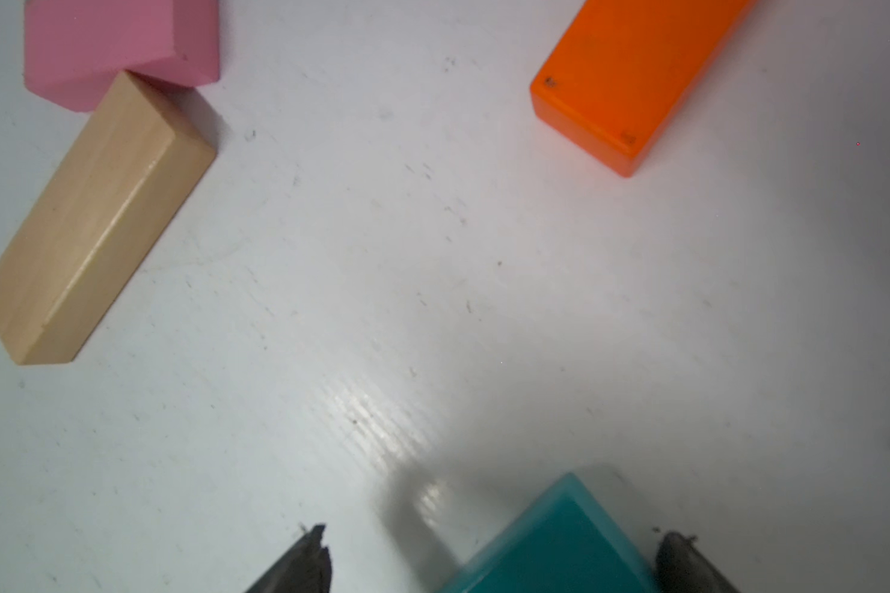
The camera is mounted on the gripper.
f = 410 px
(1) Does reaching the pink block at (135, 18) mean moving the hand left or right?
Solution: I'm going with left.
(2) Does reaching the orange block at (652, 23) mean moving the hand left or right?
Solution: I'm going with right.
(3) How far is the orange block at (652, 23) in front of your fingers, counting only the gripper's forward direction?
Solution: Approximately 3.8 centimeters.
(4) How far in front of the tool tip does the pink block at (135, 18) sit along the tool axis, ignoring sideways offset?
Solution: 7.5 centimeters forward.
